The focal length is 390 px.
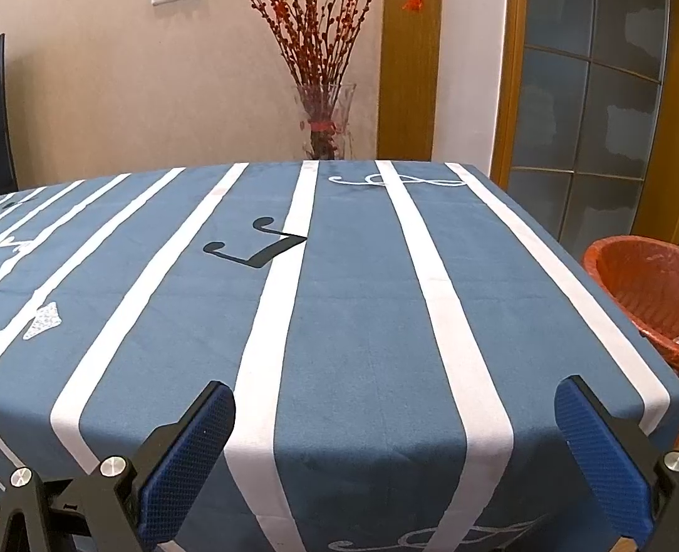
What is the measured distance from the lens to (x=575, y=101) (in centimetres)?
123.0

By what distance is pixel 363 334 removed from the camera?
0.877ft

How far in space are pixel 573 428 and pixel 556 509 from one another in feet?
0.793

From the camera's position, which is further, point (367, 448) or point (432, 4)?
point (432, 4)

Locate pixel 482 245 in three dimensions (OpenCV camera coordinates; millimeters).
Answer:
(149, -33, 386)

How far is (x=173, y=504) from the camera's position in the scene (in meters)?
0.075

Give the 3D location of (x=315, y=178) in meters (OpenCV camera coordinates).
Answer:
(-0.040, -0.151, 0.591)

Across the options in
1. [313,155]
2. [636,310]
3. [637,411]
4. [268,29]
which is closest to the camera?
[637,411]

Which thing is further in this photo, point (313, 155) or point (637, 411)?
point (313, 155)

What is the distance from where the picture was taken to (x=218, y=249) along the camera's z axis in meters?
0.385

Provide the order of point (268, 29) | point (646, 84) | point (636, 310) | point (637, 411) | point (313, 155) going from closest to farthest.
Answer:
1. point (637, 411)
2. point (636, 310)
3. point (313, 155)
4. point (268, 29)
5. point (646, 84)

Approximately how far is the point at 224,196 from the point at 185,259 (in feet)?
0.619

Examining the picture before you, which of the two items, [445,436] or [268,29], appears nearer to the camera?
[445,436]

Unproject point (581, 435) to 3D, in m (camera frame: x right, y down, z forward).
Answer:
(0.065, 0.045, 0.085)

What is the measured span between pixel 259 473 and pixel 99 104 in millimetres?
1254

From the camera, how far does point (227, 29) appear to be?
892 mm

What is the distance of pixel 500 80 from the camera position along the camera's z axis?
37.60 inches

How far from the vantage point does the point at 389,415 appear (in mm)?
204

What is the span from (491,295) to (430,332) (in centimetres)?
7.7

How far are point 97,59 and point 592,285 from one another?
136.7 centimetres

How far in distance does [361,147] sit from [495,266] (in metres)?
0.816

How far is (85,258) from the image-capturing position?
0.376 metres

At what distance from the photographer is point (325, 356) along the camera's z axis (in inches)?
9.77
